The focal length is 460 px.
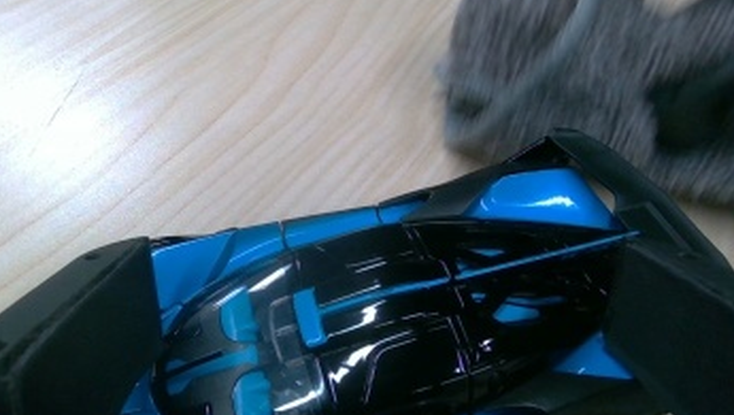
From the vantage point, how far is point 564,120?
0.147 meters

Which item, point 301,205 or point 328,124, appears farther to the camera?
point 328,124

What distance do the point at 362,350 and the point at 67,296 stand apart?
0.050 m

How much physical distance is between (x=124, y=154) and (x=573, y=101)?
0.146 meters

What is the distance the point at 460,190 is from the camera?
0.389ft

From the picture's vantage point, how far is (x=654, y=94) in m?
0.135

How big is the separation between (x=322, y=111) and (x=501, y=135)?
6.4cm

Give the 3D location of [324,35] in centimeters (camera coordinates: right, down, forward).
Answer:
(-1.9, -7.6, 20.5)

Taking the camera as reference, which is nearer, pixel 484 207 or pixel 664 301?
pixel 664 301

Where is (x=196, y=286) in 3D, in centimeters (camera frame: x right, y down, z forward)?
(-3.8, 1.7, 10.0)

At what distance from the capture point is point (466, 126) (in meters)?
0.162

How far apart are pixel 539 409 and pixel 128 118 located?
0.518 ft

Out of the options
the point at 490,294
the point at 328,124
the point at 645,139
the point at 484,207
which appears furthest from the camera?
the point at 328,124

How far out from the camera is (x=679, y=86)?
5.12 inches

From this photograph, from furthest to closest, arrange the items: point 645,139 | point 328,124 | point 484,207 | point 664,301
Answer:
point 328,124 > point 645,139 > point 484,207 > point 664,301

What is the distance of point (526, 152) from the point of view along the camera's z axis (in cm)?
12.8

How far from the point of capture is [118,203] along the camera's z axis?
0.461 ft

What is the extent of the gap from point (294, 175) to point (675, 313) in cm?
11.1

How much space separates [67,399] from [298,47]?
0.169 metres

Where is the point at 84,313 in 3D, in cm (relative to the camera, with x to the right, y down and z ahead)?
(-4.0, 1.5, 6.1)

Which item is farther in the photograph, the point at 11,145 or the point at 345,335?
the point at 11,145

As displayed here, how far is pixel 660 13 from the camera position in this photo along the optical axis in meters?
0.138

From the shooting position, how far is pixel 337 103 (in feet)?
0.580
